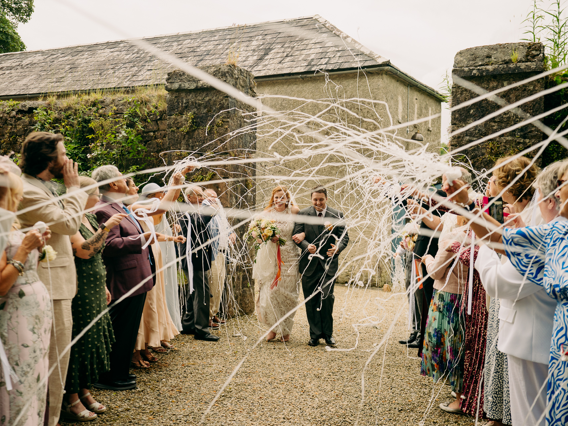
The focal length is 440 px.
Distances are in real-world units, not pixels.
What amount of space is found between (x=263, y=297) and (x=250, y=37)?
7.78m

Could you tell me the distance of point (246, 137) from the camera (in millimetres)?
6186

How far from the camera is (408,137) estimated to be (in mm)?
9150

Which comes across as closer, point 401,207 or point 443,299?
point 401,207

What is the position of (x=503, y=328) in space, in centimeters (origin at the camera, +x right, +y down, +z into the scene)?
(119, 62, 236)

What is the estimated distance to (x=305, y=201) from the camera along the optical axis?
847 centimetres

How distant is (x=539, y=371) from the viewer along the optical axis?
2227 mm

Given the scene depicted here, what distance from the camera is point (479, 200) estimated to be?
270cm

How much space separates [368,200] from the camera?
2897mm

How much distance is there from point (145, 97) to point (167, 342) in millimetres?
4476

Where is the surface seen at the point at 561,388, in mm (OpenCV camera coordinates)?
(1181, 745, 1846)

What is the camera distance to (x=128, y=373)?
3.87 metres

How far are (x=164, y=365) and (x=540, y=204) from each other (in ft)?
12.0

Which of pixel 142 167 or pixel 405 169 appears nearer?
pixel 405 169

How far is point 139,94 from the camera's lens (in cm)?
773

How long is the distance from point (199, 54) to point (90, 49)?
14.8 ft

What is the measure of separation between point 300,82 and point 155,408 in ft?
23.8

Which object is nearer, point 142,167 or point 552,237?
point 552,237

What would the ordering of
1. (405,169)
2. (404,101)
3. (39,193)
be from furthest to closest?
(404,101) → (39,193) → (405,169)

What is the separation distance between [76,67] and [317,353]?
10826 mm

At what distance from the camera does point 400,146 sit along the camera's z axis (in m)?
1.87

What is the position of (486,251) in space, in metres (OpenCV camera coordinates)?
(1.18, 0.22, 2.54)

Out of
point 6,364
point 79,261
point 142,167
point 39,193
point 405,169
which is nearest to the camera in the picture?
point 405,169
